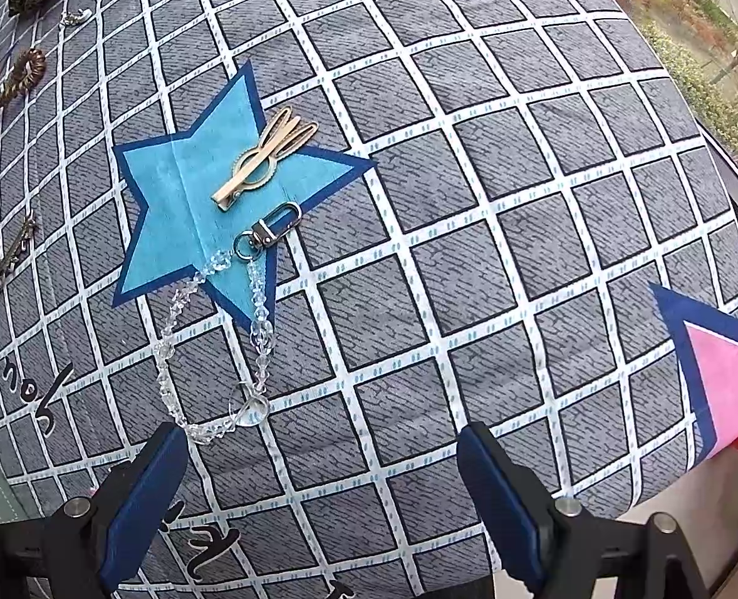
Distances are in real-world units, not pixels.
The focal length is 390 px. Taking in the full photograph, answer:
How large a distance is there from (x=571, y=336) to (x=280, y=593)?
0.607 feet

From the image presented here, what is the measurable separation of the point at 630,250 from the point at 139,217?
234 millimetres

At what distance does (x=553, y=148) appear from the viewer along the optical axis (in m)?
0.151

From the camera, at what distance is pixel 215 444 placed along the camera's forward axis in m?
0.155

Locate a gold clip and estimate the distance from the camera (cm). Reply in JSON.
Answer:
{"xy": [265, 158], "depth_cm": 15.8}

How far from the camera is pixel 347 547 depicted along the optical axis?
5.91 inches

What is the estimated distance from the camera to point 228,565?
0.152 meters

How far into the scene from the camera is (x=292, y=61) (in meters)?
0.161

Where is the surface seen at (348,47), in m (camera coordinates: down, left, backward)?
(-0.123, 0.006, -0.158)

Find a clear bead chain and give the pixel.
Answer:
(218, 349)

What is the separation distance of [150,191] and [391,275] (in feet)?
0.406

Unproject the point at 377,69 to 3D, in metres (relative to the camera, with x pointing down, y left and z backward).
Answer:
(-0.107, -0.007, -0.157)

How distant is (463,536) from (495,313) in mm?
100

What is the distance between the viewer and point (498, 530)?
0.247 ft

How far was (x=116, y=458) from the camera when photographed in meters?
0.158

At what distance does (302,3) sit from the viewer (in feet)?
0.530
